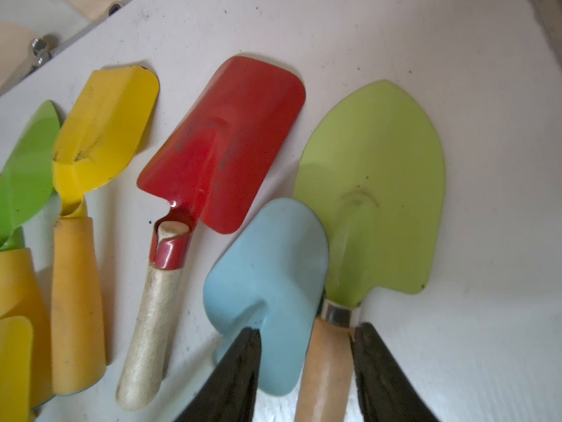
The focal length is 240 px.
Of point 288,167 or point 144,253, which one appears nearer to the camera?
point 288,167

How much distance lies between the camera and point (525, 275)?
0.094 metres

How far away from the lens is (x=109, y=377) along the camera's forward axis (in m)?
0.176

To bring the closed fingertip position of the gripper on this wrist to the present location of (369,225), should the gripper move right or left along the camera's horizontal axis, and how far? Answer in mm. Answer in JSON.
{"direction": "right", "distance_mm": 31}

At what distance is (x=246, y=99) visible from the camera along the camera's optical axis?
0.130 metres

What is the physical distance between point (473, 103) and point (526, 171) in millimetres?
37

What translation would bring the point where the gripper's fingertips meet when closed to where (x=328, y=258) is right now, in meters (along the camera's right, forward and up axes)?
(0.012, 0.010, 0.029)

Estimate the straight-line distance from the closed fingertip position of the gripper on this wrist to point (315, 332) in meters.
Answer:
0.010

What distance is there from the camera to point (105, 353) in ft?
0.560

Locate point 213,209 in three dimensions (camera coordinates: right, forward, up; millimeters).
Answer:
(-32, 121, 1)

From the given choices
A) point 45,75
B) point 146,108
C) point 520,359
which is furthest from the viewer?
point 45,75

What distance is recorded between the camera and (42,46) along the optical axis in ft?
0.725

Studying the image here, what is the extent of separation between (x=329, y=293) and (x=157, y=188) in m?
0.102

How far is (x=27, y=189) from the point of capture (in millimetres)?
178

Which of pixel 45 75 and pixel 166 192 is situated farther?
pixel 45 75

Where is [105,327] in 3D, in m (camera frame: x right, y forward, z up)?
(-0.121, 0.178, -0.076)

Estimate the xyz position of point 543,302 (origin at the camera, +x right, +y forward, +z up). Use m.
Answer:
(0.113, 0.092, -0.037)

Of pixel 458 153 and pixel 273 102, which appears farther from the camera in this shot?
pixel 273 102

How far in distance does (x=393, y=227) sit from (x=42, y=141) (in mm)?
245

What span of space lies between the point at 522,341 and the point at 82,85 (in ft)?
1.036

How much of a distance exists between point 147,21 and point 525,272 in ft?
0.877

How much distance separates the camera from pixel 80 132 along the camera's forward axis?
6.29 inches

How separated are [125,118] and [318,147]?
12.5 centimetres

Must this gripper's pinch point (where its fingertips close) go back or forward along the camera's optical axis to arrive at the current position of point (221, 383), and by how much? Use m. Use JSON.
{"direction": "back", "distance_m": 0.021}

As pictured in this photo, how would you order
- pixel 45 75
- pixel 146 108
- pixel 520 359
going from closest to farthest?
1. pixel 520 359
2. pixel 146 108
3. pixel 45 75

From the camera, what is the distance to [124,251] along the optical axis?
0.175 metres

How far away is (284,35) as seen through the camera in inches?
5.48
